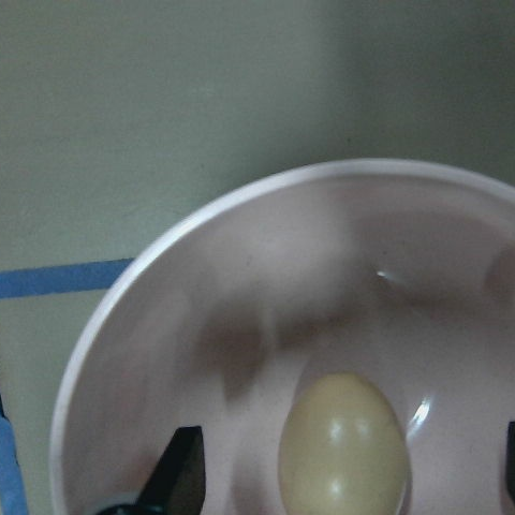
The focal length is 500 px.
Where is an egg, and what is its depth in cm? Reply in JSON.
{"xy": [344, 461], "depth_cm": 15.4}
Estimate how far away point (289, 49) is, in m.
0.170
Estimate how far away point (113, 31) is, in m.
0.167
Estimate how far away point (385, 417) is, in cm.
16.1
